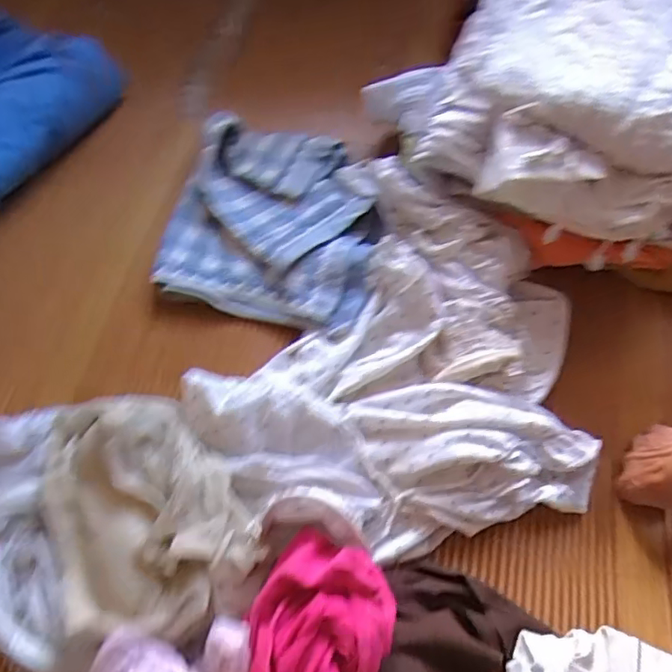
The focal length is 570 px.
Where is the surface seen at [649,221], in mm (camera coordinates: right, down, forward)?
(294, -106, 555)

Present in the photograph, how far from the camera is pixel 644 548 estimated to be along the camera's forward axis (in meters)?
0.525

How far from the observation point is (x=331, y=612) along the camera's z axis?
412mm

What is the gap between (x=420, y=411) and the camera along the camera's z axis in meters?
0.546

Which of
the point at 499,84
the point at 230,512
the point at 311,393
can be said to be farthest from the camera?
the point at 499,84

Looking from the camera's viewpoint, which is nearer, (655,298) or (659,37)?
(659,37)

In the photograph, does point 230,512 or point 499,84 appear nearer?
point 230,512

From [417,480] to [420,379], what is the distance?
112mm

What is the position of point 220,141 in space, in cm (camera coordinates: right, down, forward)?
(-14.6, -24.3, 72.1)

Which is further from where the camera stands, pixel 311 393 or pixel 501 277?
pixel 501 277

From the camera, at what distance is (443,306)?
595 millimetres

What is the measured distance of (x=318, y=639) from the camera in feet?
1.320

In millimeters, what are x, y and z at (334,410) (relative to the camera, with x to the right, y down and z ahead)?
(-2, 72, 540)

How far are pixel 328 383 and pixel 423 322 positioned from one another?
11.9cm

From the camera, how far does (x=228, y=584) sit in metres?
0.455

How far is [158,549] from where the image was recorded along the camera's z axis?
454mm

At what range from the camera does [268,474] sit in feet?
1.620

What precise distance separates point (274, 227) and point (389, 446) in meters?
0.301

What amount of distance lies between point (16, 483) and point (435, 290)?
0.449 meters

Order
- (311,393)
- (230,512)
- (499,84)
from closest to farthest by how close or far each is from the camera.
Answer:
(230,512) → (311,393) → (499,84)

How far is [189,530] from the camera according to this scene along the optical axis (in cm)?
46.2

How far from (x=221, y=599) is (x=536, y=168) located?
0.485 metres

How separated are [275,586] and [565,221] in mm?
437
